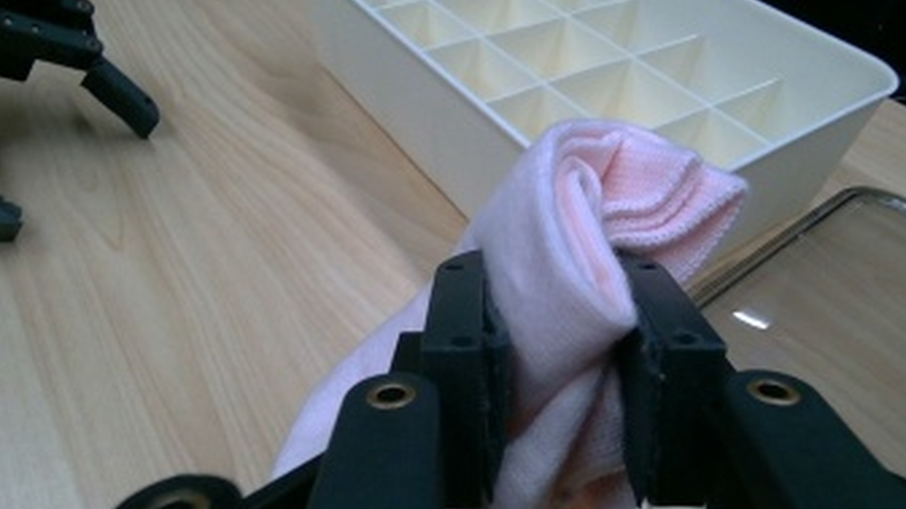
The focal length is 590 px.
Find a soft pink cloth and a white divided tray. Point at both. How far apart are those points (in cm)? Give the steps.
Soft pink cloth: at (605, 189), depth: about 11.1 cm
White divided tray: at (494, 36), depth: about 32.9 cm
Difference in the image plane: about 11.5 cm
Depth difference = 32.9 - 11.1 = 21.8 cm
Distance = sqrt(difference in the image plane^2 + depth difference^2) = sqrt(11.5^2 + 21.8^2) = 24.6 cm
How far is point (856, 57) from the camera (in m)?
0.286
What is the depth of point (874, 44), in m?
1.504
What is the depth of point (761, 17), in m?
0.318
